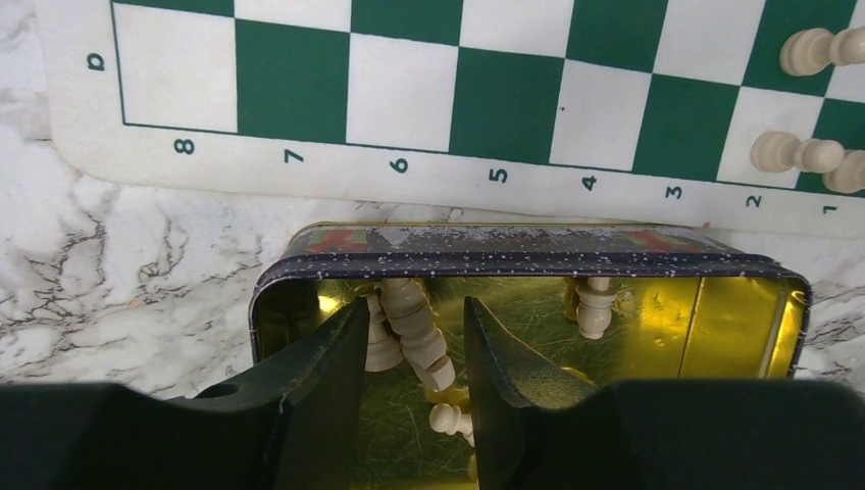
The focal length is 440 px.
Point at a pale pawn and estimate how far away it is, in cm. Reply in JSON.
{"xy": [406, 306], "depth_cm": 15.9}
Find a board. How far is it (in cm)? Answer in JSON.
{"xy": [587, 107], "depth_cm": 16.2}
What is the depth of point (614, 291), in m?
0.170
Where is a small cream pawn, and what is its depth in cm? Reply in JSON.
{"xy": [596, 293], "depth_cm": 16.8}
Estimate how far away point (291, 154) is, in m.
0.156
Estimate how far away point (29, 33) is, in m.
0.138
